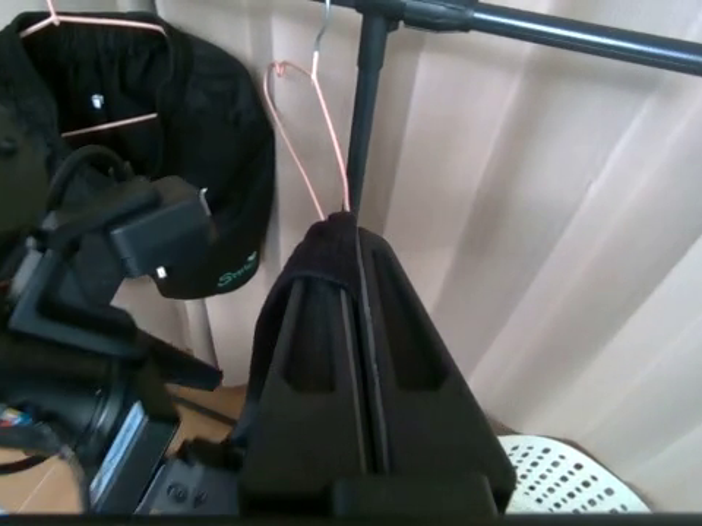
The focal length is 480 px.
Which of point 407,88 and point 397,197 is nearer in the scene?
point 407,88

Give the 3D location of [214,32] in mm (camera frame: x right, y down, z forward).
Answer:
(-190, -320, 647)

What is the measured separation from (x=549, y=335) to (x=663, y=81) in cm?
49.1

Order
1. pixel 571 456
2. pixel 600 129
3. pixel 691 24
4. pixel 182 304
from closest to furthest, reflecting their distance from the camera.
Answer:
pixel 691 24 < pixel 600 129 < pixel 571 456 < pixel 182 304

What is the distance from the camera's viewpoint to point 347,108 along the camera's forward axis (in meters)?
0.712

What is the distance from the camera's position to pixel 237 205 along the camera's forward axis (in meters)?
0.766

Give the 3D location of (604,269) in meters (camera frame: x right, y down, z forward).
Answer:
(0.375, 0.009, 0.742)

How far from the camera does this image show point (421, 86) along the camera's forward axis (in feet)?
1.978

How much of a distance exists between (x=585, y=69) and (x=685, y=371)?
55.7cm

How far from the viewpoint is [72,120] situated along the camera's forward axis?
0.581 metres

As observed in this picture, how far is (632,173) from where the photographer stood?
60.9cm

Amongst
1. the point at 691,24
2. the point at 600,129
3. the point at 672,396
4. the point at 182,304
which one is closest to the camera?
the point at 691,24

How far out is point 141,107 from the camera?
2.027 ft

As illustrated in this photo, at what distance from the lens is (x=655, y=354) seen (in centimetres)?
81.7

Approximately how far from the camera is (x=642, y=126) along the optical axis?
0.552 meters

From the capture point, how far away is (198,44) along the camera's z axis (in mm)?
590

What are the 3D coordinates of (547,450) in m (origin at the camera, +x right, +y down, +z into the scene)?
(0.446, 0.429, 1.129)

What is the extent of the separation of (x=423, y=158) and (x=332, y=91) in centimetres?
16.2

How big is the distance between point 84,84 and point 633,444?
115.5cm

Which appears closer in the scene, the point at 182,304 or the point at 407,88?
the point at 407,88

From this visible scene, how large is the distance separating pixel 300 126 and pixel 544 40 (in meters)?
0.420

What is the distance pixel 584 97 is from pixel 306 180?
403 mm

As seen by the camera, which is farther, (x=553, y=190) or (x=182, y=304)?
(x=182, y=304)
